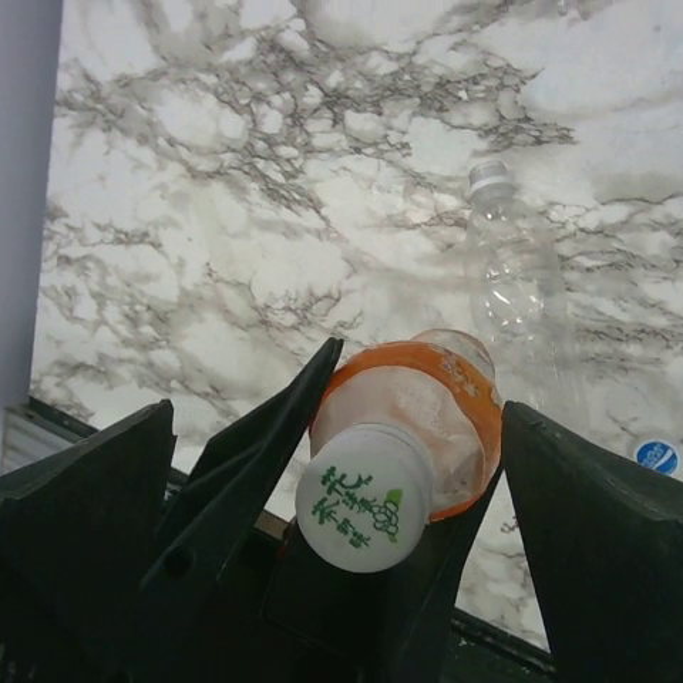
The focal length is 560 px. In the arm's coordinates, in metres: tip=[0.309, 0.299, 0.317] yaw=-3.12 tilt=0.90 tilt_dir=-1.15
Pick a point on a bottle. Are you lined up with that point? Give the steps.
Bottle: pixel (404, 433)
Where the gripper would land if lowered straight down: (353, 412)
Offset right in the picture ≈ 0.024 m
Offset up in the picture ≈ 0.000 m
Picture right, in the arm's axes = (cos(yaw), sin(yaw)) = (cos(-3.12), sin(-3.12)) = (-1.000, -0.022)
Picture up, in the arm's axes = (-sin(yaw), cos(yaw)) = (0.022, -1.000)
Move = offset right · picture right + offset up · picture up = 0.024 · (-1.000, -0.022) + 0.000 · (0.022, -1.000) = (-0.024, -0.001) m
Goal = tip + move = (0.309, 0.299) + (-0.024, -0.001) = (0.285, 0.298) m
Length of the move = √((-0.024)² + (-0.001)²) = 0.024 m
Lined up (within 0.02 m)? 0.024 ≥ 0.02, so no
